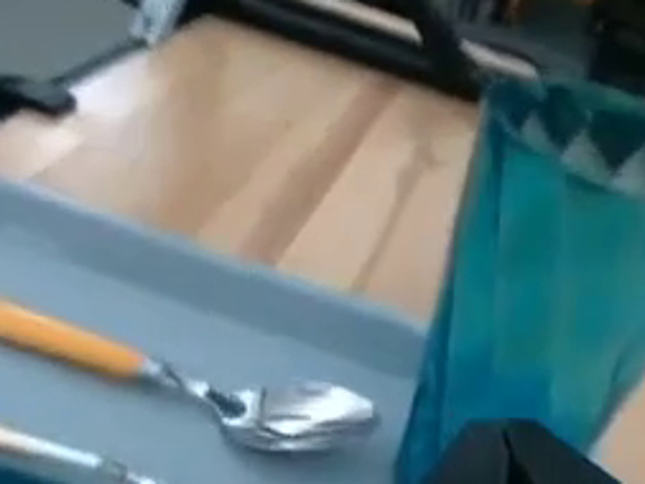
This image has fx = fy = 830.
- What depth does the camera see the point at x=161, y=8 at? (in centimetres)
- 67.6cm
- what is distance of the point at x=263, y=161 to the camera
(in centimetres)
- 53.0cm
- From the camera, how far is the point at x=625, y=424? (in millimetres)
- 379mm
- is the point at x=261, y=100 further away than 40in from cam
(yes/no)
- No
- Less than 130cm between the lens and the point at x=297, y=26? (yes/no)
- Yes
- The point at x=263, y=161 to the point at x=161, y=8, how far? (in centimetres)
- 21.3cm
